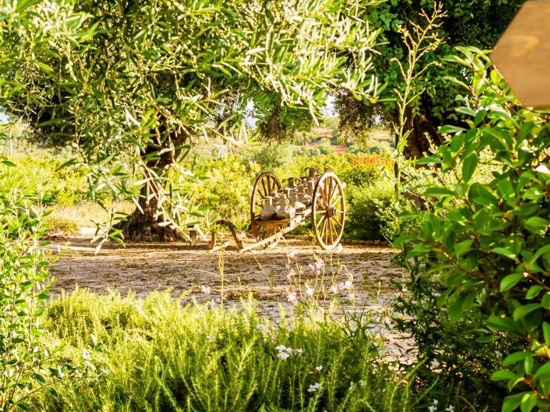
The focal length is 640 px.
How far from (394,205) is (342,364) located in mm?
837

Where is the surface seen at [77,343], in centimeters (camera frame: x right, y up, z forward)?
(-145, -101, 464)

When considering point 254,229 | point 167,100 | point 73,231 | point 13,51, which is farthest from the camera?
point 73,231

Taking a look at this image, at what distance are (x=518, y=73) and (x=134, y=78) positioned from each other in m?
1.42

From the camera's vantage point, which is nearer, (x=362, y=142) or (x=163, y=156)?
(x=163, y=156)

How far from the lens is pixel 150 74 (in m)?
2.36

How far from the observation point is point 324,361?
3.08 m

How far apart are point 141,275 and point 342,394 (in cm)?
662

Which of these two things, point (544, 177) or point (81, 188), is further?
point (81, 188)

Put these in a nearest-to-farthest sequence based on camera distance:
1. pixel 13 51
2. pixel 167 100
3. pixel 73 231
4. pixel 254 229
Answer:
pixel 13 51 → pixel 167 100 → pixel 254 229 → pixel 73 231

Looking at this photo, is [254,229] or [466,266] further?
[254,229]

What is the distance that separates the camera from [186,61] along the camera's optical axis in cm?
229

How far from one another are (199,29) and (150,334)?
216 cm

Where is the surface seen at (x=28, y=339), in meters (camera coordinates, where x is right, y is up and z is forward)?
(-1.22, -0.66, 3.11)

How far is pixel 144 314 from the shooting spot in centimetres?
463

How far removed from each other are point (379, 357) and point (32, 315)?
1.70m

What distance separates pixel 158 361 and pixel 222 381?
0.35 m

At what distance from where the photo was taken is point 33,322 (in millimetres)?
3196

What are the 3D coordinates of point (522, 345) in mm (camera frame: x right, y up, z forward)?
(1066, -604, 2816)

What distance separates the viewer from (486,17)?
29.3 ft

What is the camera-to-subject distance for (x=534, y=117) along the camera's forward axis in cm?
211

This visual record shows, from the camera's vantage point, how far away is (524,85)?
47.9 inches

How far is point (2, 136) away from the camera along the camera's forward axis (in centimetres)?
282
